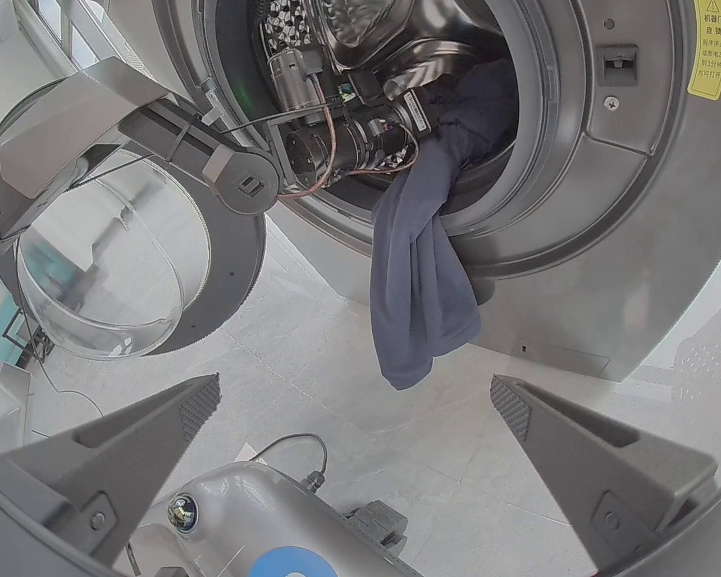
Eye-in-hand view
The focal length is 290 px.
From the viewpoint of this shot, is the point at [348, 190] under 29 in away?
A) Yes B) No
A
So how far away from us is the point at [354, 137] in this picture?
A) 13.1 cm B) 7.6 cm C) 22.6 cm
C
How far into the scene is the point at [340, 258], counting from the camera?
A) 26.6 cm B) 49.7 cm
B
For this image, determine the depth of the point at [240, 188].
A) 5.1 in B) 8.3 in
B
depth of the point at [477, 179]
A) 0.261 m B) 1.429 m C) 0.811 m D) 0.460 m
A
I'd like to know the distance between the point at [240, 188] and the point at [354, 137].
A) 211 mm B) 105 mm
B
